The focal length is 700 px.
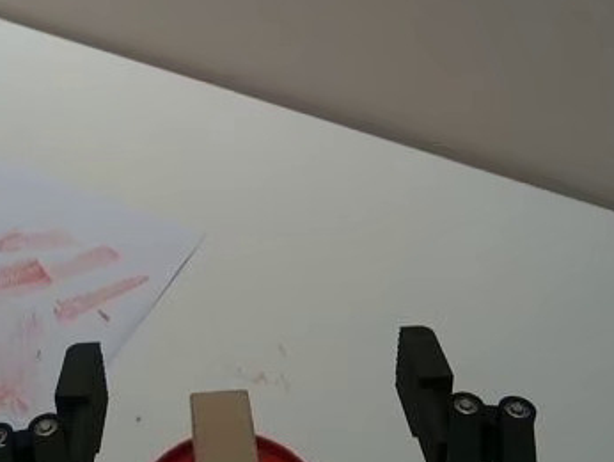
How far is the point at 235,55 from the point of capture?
0.43 metres

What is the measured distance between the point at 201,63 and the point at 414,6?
0.14 m

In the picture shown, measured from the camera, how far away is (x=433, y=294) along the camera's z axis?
32.0 centimetres

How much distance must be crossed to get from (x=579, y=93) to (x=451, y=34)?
0.07m

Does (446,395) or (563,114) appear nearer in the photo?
(446,395)

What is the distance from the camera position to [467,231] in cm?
35.2

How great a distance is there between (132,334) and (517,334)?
0.530 feet

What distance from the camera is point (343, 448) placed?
258 millimetres

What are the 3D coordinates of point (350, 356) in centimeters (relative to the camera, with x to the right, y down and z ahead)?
(1.7, 5.0, 28.9)

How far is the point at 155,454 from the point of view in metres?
0.24

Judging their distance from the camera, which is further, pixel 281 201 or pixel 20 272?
pixel 281 201

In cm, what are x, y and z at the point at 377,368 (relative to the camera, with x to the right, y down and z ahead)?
(2.7, 5.4, 28.7)

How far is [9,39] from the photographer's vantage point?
0.45 m

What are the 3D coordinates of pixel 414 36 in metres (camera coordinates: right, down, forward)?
(0.059, -0.108, 0.385)

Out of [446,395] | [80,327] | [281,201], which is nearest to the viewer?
[446,395]

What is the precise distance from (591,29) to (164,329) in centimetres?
25.5

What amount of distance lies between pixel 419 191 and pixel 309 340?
0.386 ft

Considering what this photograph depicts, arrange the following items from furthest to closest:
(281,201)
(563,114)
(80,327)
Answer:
(563,114)
(281,201)
(80,327)

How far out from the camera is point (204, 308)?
295mm

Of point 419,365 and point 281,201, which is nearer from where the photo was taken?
point 419,365

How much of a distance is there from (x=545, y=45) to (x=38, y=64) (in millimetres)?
301

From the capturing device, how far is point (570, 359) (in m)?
0.30

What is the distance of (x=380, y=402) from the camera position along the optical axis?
10.83 inches
